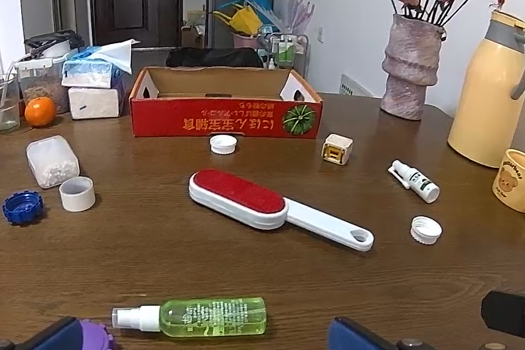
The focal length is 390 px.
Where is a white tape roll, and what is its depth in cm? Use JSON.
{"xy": [77, 194], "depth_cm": 46.2}
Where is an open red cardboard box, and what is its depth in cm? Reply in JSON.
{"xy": [224, 116], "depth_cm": 63.2}
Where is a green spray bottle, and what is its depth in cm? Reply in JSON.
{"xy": [204, 316], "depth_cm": 31.0}
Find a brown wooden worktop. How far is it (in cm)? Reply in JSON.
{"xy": [209, 253], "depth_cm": 41.5}
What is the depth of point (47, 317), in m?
0.337
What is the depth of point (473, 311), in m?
0.344
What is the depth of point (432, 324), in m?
0.334
